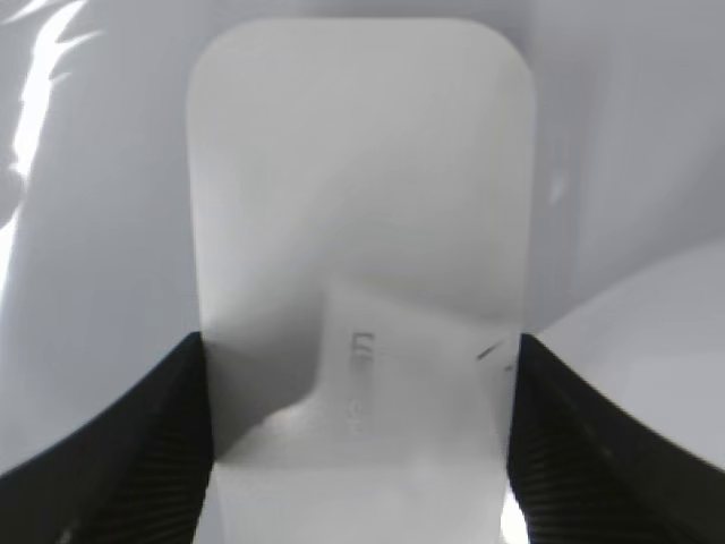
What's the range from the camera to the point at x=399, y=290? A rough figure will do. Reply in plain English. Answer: It's 10 centimetres away.
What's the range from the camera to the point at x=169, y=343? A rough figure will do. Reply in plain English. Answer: It's 14 centimetres away.
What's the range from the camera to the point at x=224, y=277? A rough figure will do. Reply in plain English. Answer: It's 10 centimetres away.
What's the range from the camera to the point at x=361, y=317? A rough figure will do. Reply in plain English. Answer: It's 10 centimetres away.
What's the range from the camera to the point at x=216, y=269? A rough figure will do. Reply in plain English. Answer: It's 10 centimetres away.
